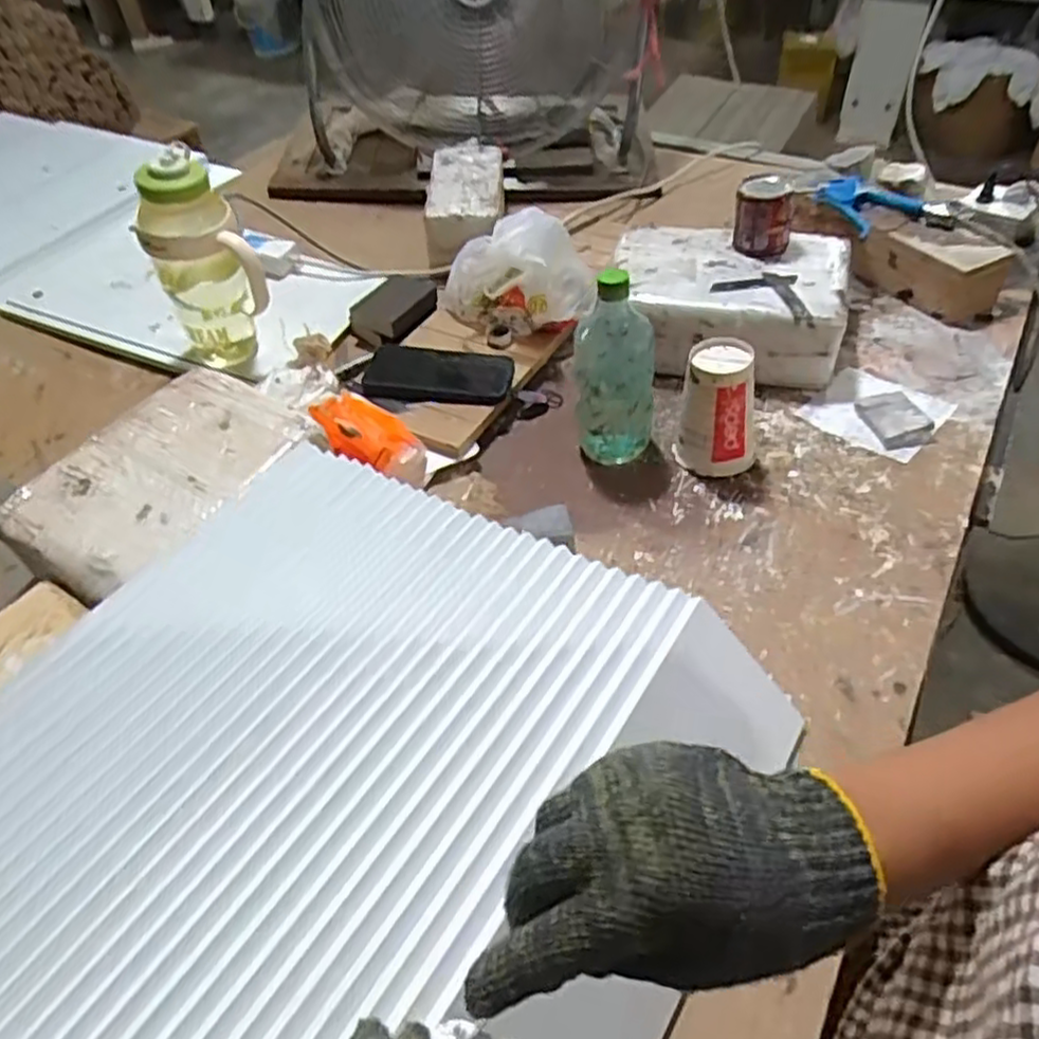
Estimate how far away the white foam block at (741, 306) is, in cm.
94.3
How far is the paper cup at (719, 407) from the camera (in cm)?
79.1
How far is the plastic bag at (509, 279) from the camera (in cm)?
97.4
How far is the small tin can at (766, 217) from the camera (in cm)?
90.9
